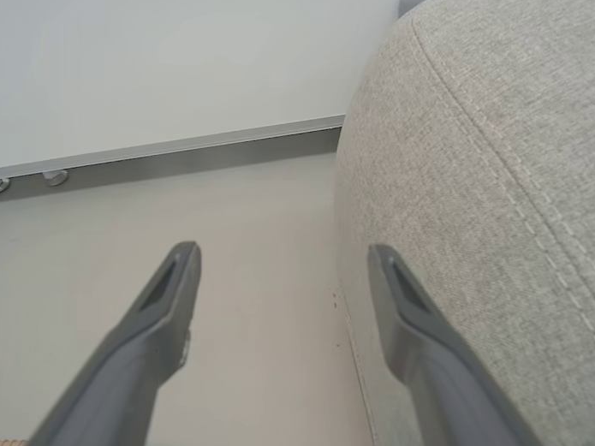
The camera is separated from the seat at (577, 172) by 13.7 centimetres.
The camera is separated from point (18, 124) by 59.4 centimetres.
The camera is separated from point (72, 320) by 54.1 centimetres.
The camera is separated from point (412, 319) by 8.1 centimetres.
